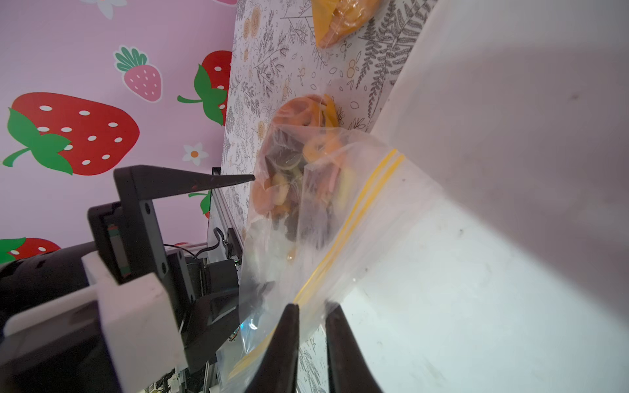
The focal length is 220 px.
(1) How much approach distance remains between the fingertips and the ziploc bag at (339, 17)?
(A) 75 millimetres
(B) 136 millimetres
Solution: (B) 136 millimetres
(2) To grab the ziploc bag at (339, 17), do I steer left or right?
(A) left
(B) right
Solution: (B) right
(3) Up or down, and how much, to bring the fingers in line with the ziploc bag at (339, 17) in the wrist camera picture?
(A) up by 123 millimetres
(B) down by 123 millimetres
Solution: (A) up by 123 millimetres
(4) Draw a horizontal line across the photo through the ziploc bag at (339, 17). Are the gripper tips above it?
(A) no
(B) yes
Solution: (A) no
